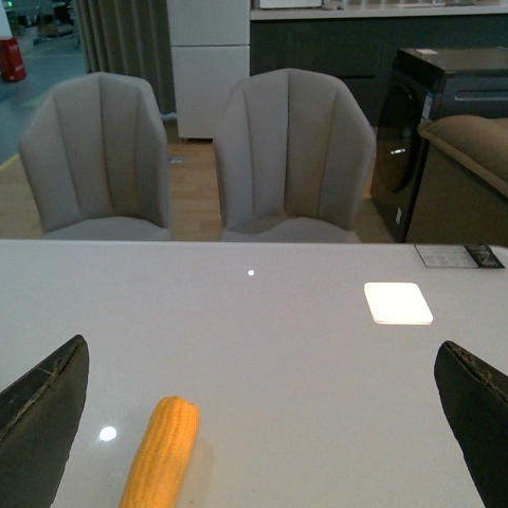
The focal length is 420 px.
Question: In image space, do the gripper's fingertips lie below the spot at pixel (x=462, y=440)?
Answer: No

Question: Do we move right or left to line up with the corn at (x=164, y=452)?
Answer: Left

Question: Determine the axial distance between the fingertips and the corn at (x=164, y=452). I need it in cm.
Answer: Approx. 16.9cm

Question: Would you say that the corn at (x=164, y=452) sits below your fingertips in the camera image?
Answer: Yes

